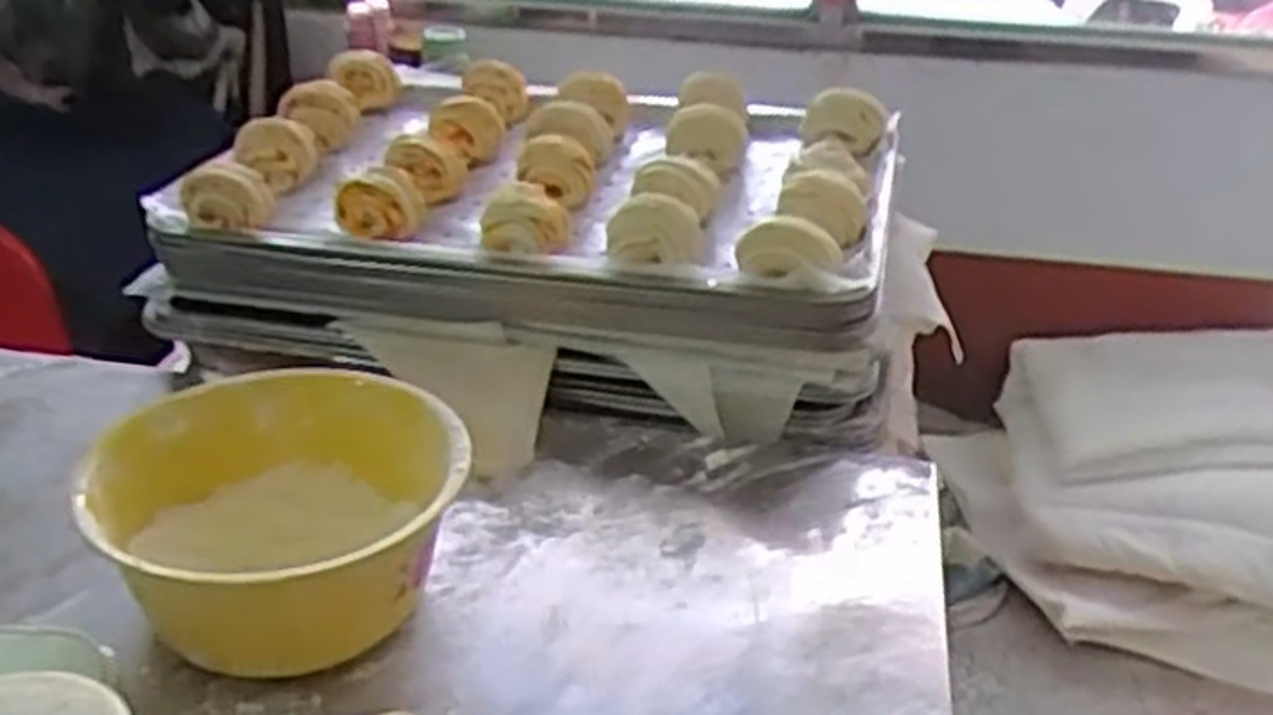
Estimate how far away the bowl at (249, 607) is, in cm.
69.2
